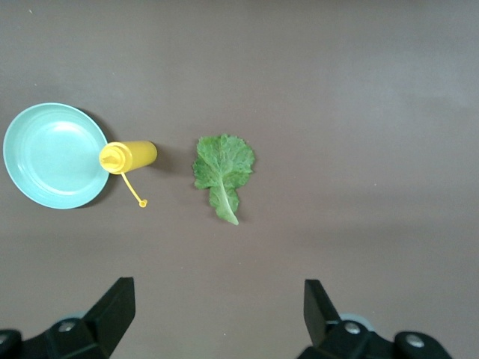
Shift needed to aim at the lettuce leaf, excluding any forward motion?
2.2 cm left, 4.2 cm up
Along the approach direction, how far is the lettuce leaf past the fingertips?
approximately 38.9 cm
